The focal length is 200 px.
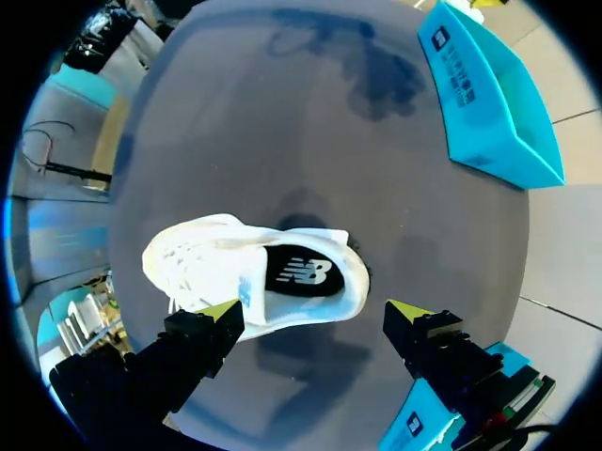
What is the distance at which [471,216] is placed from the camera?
0.264 metres

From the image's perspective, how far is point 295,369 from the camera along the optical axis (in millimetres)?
263

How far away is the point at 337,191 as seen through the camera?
0.830ft

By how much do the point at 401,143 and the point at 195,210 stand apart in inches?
12.41

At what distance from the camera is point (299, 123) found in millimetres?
246

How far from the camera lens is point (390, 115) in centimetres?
25.0

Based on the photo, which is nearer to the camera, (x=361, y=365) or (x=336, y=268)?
(x=336, y=268)

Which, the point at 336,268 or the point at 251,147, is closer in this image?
the point at 336,268

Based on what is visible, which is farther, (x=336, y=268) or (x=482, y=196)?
(x=482, y=196)

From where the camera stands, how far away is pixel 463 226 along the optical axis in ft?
0.866

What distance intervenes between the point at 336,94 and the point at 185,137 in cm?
24.3

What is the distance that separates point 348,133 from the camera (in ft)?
0.819

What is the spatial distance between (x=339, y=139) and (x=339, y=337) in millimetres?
285

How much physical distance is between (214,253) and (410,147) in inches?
11.34

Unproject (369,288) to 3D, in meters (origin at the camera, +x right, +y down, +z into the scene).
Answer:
(0.076, 0.081, 0.261)

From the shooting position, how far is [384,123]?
251 mm

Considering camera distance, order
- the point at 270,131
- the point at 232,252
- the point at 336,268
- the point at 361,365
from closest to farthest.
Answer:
the point at 232,252 < the point at 336,268 < the point at 270,131 < the point at 361,365

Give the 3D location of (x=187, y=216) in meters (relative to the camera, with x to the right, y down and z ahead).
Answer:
(-0.184, -0.021, 0.245)

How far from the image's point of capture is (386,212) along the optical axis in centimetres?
25.7

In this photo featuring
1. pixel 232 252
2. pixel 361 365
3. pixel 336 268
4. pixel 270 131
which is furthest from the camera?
pixel 361 365

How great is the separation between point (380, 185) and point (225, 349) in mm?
253

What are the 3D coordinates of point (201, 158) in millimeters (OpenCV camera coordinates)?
(-165, -106, 242)

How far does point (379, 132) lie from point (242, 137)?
19.6 cm
